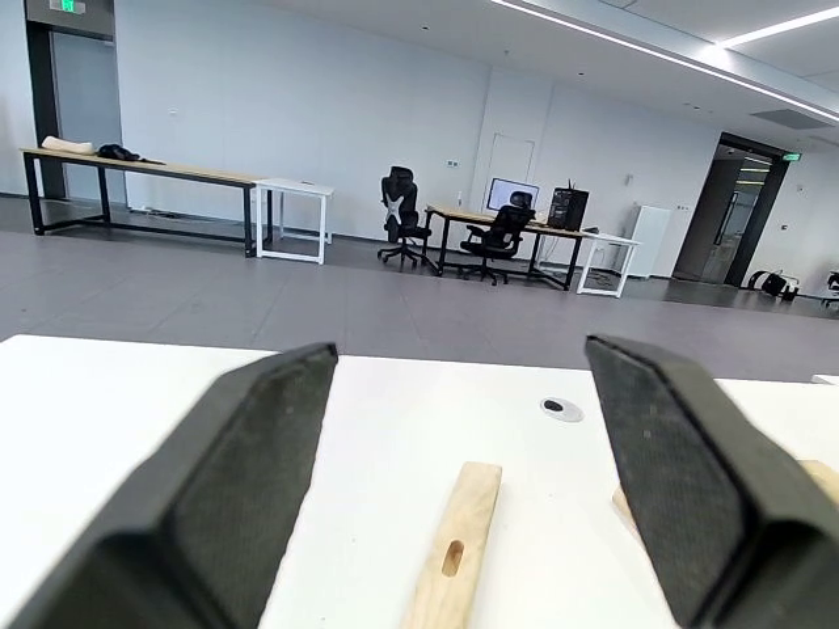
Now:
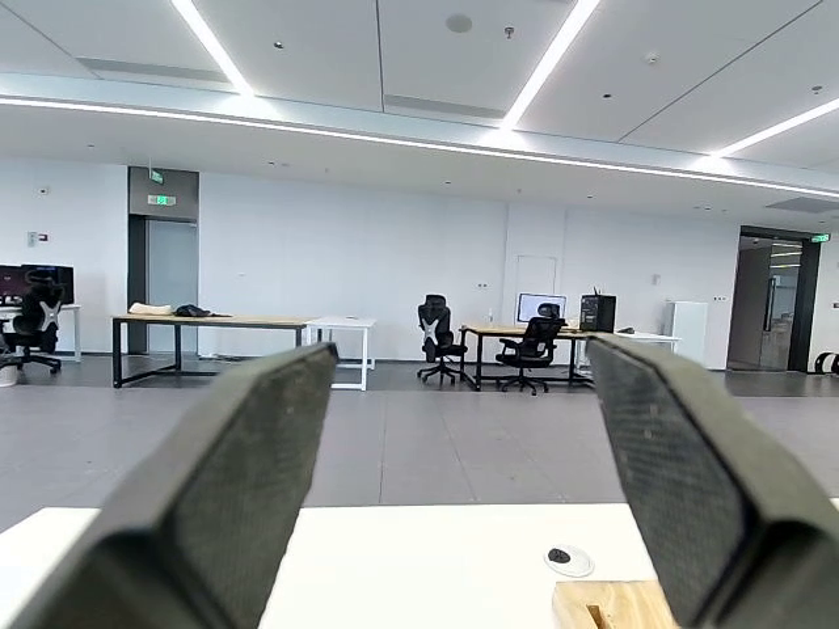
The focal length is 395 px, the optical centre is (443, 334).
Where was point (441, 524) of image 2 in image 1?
[443, 377]
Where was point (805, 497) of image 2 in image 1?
on the gripper
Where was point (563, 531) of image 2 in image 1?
[552, 389]
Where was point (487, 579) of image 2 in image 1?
[491, 421]
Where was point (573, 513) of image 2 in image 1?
[559, 376]
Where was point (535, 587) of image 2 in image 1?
[534, 429]
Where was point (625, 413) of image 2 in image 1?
on the gripper
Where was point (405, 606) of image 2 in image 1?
[422, 437]
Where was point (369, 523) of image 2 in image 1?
[374, 371]
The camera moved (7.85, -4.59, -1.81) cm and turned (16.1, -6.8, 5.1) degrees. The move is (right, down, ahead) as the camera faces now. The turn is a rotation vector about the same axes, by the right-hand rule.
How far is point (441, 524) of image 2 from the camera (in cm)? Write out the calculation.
In image 1: (443, 377)
Lens distortion: small
Corrected for the turn = (443, 377) rotated by (-16.1, 6.8, -5.1) degrees = (502, 495)
Shift in x = 502 - 441 = 61 px
Pixels from centre = 502 - 443 = 59 px
Depth = (focal length × move right - pixels from centre × move ahead) / shift = (395 × 7.85 - 59 × (-1.81)) / 61 = (3100.75 - (-106.79)) / 61 = 3207.54 / 61 = 52.6 cm
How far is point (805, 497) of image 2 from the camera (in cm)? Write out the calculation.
In image 1: it moves with the camera, so can't triangulate
Depth ≈ 4.5 cm
